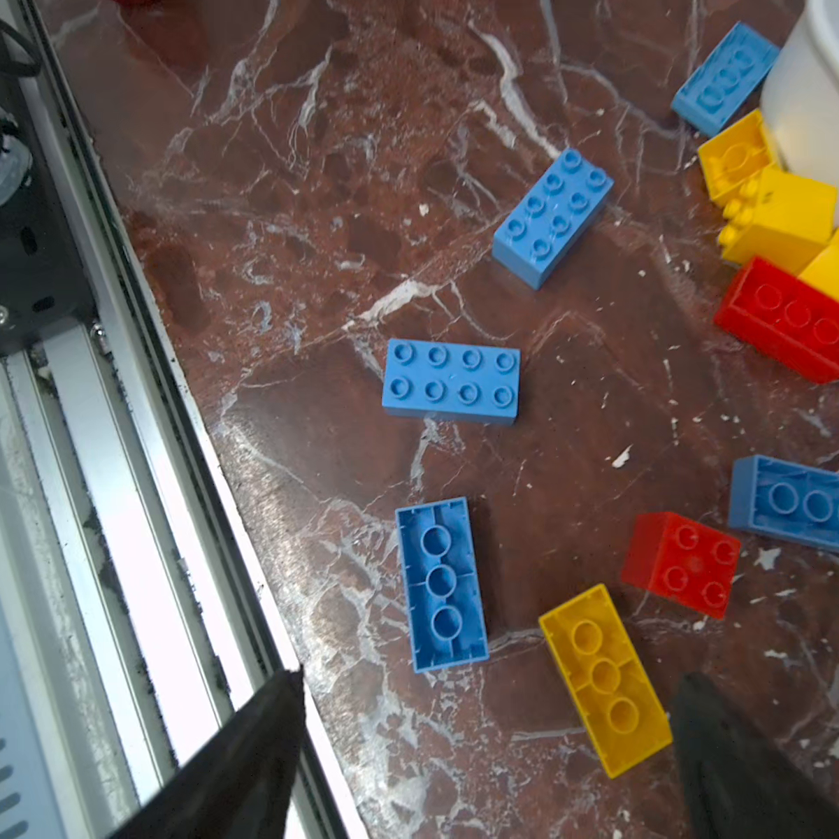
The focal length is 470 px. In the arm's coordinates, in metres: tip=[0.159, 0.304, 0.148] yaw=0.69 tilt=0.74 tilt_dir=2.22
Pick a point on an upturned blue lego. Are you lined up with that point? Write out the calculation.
Upturned blue lego: at (441, 584)
Going straight down, the gripper lands at: (475, 621)
Offset right in the picture ≈ -0.016 m
Offset up in the picture ≈ 0.015 m
Picture right, in the arm's axes = (cos(yaw), sin(yaw)) = (cos(0.69), sin(0.69)) = (0.771, 0.637)
Picture up, in the arm's axes = (-sin(yaw), cos(yaw)) = (-0.637, 0.771)
Move = offset right × picture right + offset up × picture up = -0.016 × (0.771, 0.637) + 0.015 × (-0.637, 0.771) = (-0.022, 0.001) m
New position = tip + move = (0.159, 0.304) + (-0.022, 0.001) = (0.137, 0.305) m
Distance to move = √((-0.022)² + 0.001²) = 0.022 m
Lined up (within 0.02 m)? 0.022 ≥ 0.02, so no
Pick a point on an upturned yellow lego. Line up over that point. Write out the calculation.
Upturned yellow lego: at (603, 679)
Going straight down, the gripper lands at: (475, 621)
Offset right in the picture ≈ 0.054 m
Offset up in the picture ≈ -0.021 m
Picture right, in the arm's axes = (cos(yaw), sin(yaw)) = (cos(0.69), sin(0.69)) = (0.771, 0.637)
Picture up, in the arm's axes = (-sin(yaw), cos(yaw)) = (-0.637, 0.771)
Move = offset right × picture right + offset up × picture up = 0.054 × (0.771, 0.637) + (-0.021) × (-0.637, 0.771) = (0.055, 0.018) m
New position = tip + move = (0.159, 0.304) + (0.055, 0.018) = (0.214, 0.322) m
Distance to move = √(0.055² + 0.018²) = 0.058 m
Lined up before the move (within 0.02 m)? 0.058 ≥ 0.02, so no
